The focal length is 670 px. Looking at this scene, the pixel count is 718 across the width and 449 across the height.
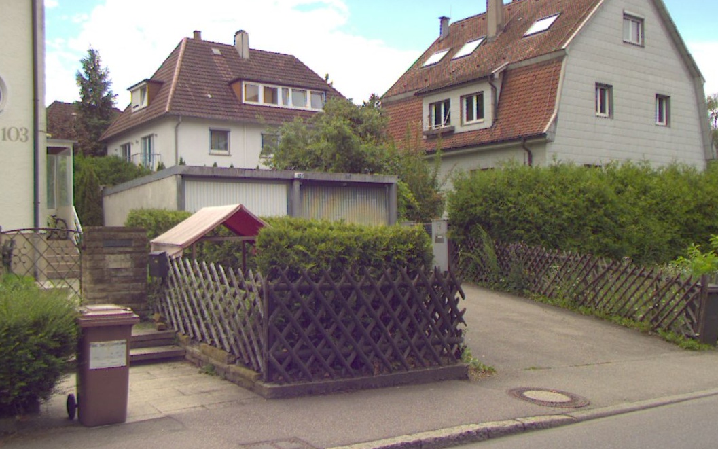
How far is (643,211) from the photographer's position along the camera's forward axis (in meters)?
17.3

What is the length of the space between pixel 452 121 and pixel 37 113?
17.4m

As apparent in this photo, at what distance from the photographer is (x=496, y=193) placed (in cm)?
1536

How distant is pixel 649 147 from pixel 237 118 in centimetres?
1870

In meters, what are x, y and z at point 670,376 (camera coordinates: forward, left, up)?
(8.37, -3.63, -1.73)

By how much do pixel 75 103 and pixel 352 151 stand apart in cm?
2669

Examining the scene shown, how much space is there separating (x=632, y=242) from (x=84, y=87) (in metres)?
35.3

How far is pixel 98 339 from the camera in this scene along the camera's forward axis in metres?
5.09

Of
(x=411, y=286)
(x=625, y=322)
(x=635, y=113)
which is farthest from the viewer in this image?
(x=635, y=113)

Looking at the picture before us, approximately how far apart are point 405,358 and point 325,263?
4.69ft

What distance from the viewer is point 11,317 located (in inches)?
184

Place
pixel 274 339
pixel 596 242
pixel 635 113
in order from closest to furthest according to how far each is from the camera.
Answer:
1. pixel 274 339
2. pixel 596 242
3. pixel 635 113

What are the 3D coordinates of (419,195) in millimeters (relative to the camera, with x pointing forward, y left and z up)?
(20067, -1728, 793)

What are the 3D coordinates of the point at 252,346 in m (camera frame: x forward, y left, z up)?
(6.41, 1.05, -1.14)

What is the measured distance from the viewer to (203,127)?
107 ft

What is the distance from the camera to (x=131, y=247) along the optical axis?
8.78 metres

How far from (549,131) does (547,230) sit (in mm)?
9974

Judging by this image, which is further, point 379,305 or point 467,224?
point 467,224

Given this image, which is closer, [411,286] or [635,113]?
[411,286]

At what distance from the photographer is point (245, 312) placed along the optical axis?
7.03 m

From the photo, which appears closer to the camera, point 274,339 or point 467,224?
point 274,339

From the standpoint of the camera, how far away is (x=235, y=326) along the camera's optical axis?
6.66 meters

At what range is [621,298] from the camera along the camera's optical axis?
12.0 meters
